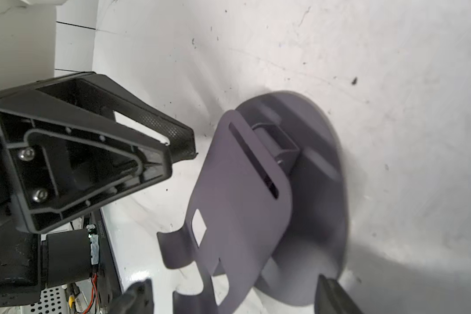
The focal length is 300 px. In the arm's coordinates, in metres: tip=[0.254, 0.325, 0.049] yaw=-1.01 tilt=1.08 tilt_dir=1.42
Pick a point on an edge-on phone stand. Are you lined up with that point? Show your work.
Edge-on phone stand: pixel (267, 197)
Going straight down, the gripper lands at: (302, 277)
Gap right in the image ≈ 0.002 m
Gap up in the image ≈ 0.029 m
Image right, in the arm's axes = (cos(yaw), sin(yaw)) = (cos(-1.01), sin(-1.01)) = (0.532, -0.847)
Image up, in the arm's axes = (-sin(yaw), cos(yaw)) = (0.847, 0.532)
Move = gap right × image right + gap up × image up = 0.002 × (0.532, -0.847) + 0.029 × (0.847, 0.532) = (0.026, 0.014) m
Goal = tip + move = (0.254, 0.325) + (0.026, 0.014) = (0.280, 0.339) m
Distance to move = √(0.026² + 0.014²) = 0.030 m
Lined up (within 0.02 m)? 0.030 ≥ 0.02, so no
